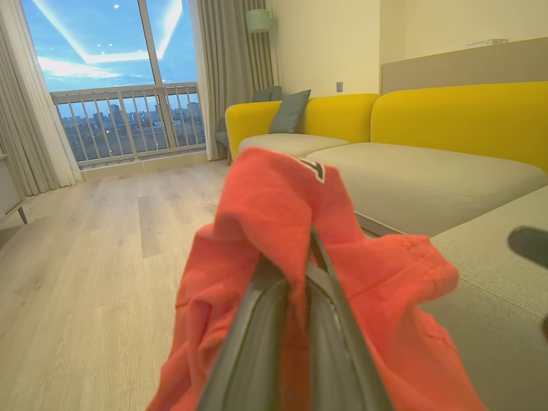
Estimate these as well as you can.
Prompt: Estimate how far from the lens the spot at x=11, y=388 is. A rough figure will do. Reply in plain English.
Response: In this image, the depth of the spot at x=11, y=388 is roughly 819 mm.

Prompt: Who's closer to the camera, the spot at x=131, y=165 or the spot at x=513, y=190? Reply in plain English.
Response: Between the spot at x=131, y=165 and the spot at x=513, y=190, the one closer to the camera is the spot at x=513, y=190.

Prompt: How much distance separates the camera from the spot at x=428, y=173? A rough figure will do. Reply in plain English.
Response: The spot at x=428, y=173 is at a depth of 1059 mm.

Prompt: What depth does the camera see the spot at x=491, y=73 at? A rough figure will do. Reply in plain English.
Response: Along the camera's viewing axis, the spot at x=491, y=73 is 1402 mm out.

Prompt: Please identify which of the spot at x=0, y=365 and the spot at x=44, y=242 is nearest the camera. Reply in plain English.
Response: The nearer to the camera, of the spot at x=0, y=365 and the spot at x=44, y=242, is the spot at x=0, y=365.

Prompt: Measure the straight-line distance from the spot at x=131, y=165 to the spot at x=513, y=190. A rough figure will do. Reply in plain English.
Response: The estimated distance from the spot at x=513, y=190 to the spot at x=131, y=165 is 3755 mm.

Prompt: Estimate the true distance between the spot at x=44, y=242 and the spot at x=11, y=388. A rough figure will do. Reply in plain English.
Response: The spot at x=11, y=388 lies at a distance from the spot at x=44, y=242 of about 1214 mm.

